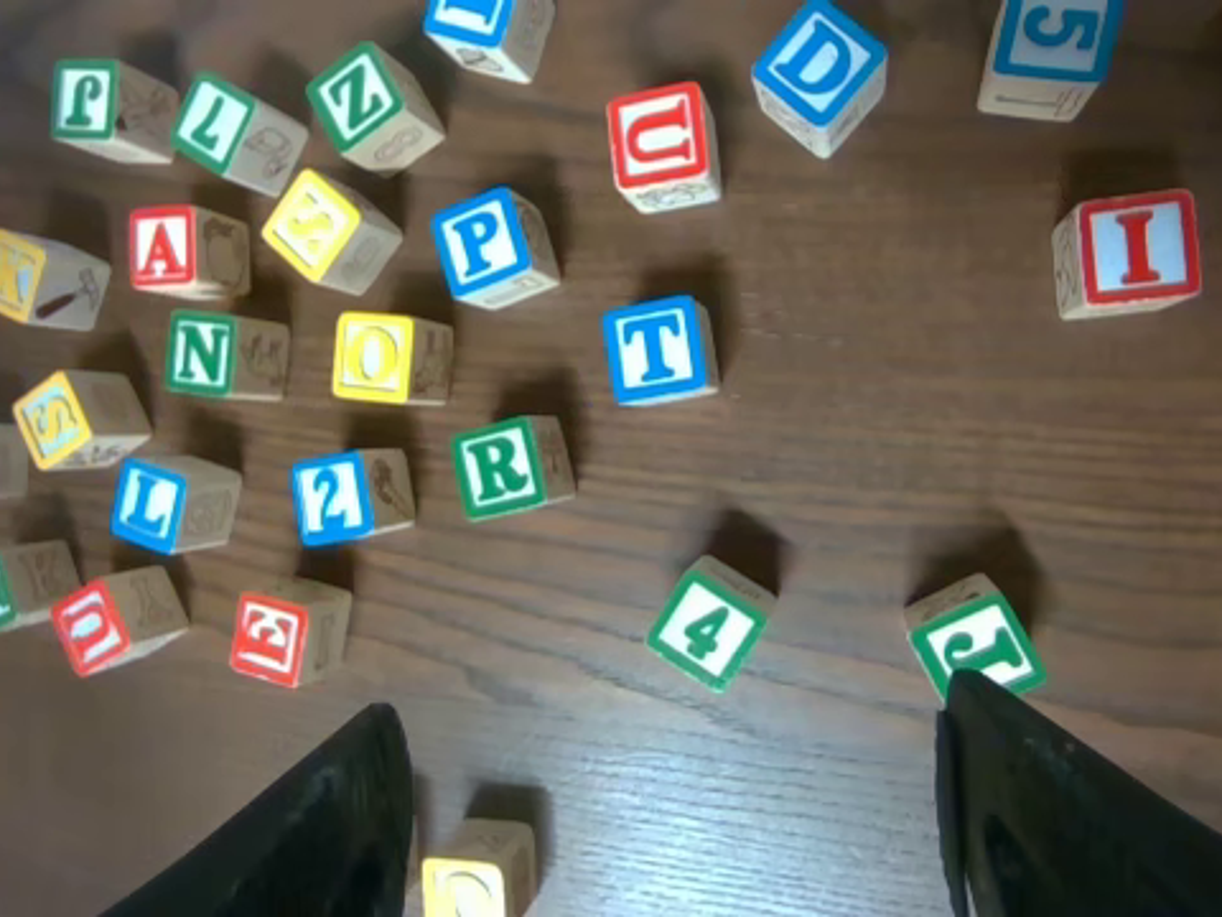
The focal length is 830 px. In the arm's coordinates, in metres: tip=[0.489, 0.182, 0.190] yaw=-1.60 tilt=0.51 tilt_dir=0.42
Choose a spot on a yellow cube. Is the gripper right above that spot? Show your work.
Yellow cube: at (395, 347)
Spot straight below the gripper: (786, 571)
Error right in the image ≈ -0.130 m
Error up in the image ≈ 0.076 m
Image right, in the arm's axes = (cos(yaw), sin(yaw)) = (cos(-1.60), sin(-1.60)) = (-0.029, -1.000)
Image up, in the arm's axes = (-sin(yaw), cos(yaw)) = (1.000, -0.029)
Move = error right * image right + error up * image up = -0.130 * (-0.029, -1.000) + 0.076 * (1.000, -0.029) = (0.080, 0.128) m
New position = tip + move = (0.489, 0.182) + (0.080, 0.128) = (0.569, 0.310) m
Distance to move = sqrt(0.080^2 + 0.128^2) = 0.151 m
Lined up (within 0.02 m)? 0.151 >= 0.02, so no
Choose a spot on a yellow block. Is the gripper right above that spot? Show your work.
Yellow block: at (311, 225)
Spot straight below the gripper: (786, 571)
Error right in the image ≈ -0.163 m
Error up in the image ≈ 0.119 m
Image right, in the arm's axes = (cos(yaw), sin(yaw)) = (cos(-1.60), sin(-1.60)) = (-0.029, -1.000)
Image up, in the arm's axes = (-sin(yaw), cos(yaw)) = (1.000, -0.029)
Move = error right * image right + error up * image up = -0.163 * (-0.029, -1.000) + 0.119 * (1.000, -0.029) = (0.124, 0.160) m
New position = tip + move = (0.489, 0.182) + (0.124, 0.160) = (0.613, 0.342) m
Distance to move = sqrt(0.124^2 + 0.160^2) = 0.202 m
Lined up (within 0.02 m)? 0.202 >= 0.02, so no
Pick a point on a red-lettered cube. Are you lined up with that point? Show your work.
Red-lettered cube: at (1126, 238)
Spot straight below the gripper: (786, 571)
Error right in the image ≈ 0.096 m
Error up in the image ≈ 0.100 m
Image right, in the arm's axes = (cos(yaw), sin(yaw)) = (cos(-1.60), sin(-1.60)) = (-0.029, -1.000)
Image up, in the arm's axes = (-sin(yaw), cos(yaw)) = (1.000, -0.029)
Move = error right * image right + error up * image up = 0.096 * (-0.029, -1.000) + 0.100 * (1.000, -0.029) = (0.097, -0.099) m
New position = tip + move = (0.489, 0.182) + (0.097, -0.099) = (0.586, 0.083) m
Distance to move = sqrt(0.097^2 + (-0.099)^2) = 0.139 m
Lined up (within 0.02 m)? 0.139 >= 0.02, so no
